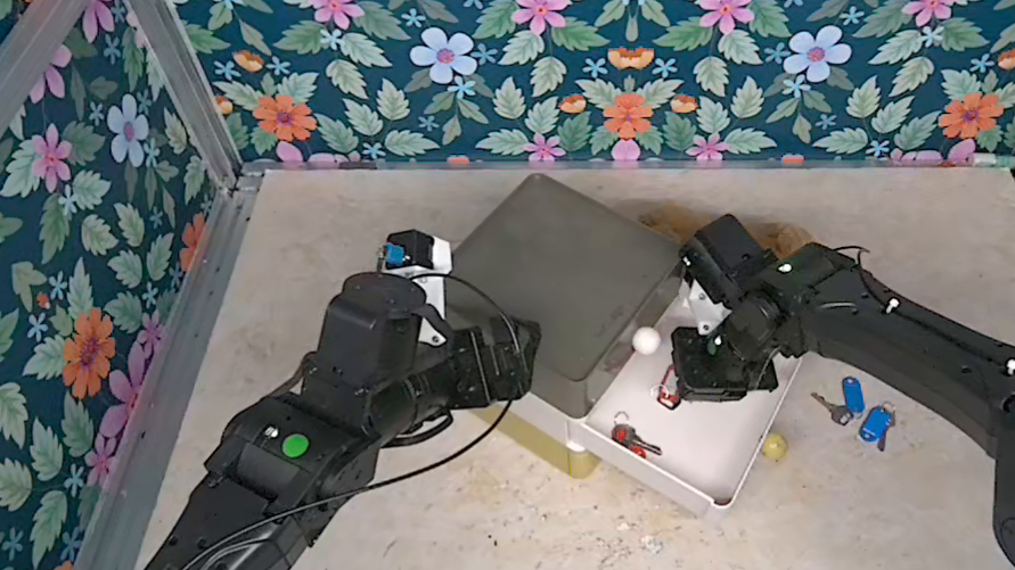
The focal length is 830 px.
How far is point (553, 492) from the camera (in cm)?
92.3
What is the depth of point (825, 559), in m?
0.87
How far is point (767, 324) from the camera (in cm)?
66.0
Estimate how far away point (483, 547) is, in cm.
88.1
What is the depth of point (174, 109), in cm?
114.6
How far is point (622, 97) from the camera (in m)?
1.18
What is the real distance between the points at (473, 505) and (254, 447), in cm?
44.4
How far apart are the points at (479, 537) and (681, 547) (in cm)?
21.6
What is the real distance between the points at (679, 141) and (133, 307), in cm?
77.2
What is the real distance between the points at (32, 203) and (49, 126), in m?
0.09
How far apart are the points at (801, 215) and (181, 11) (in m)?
0.88
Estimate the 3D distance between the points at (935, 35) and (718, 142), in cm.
32.4
